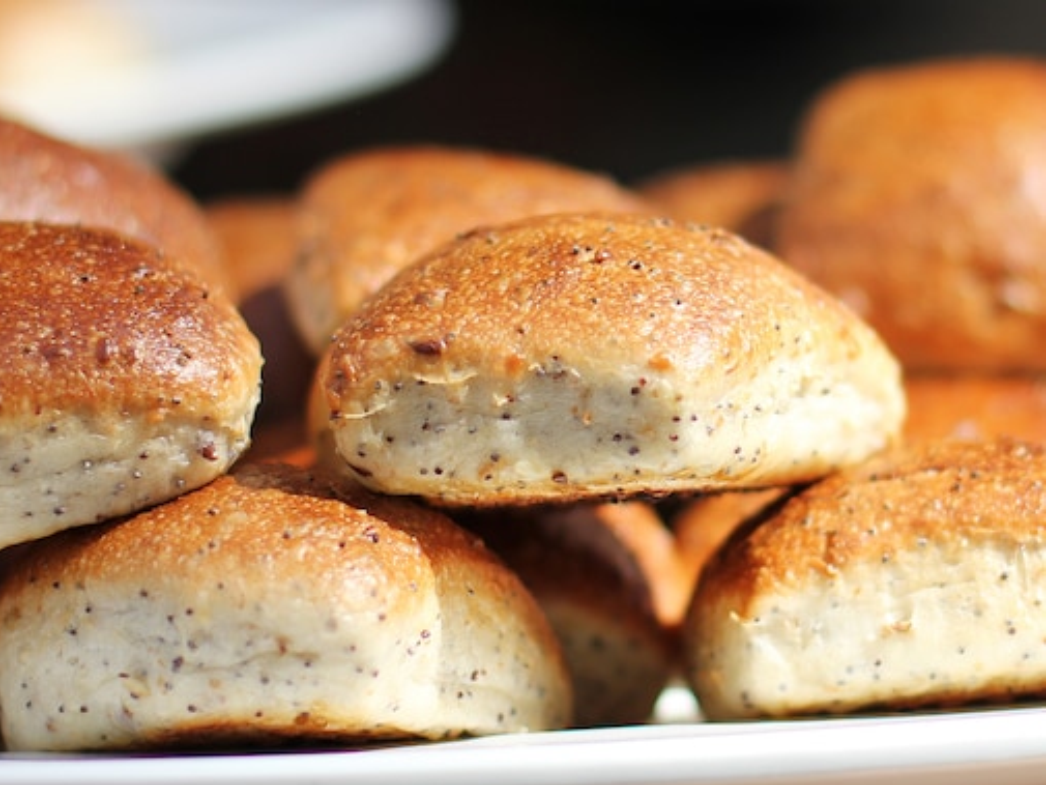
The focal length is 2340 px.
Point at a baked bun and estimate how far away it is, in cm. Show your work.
Pixel: (603, 369)
Opposite edges: (317, 378), (893, 365)
Apparent size = sqrt((893 - 317)^2 + (378 - 365)^2) = 576 px
Real size: about 8.0 cm
Depth = focal length * real size / apparent size = 2340 * 8.0 / 576 = 32.5 cm
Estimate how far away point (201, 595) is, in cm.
31.0
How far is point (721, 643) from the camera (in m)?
0.339
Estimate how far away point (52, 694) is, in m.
0.324
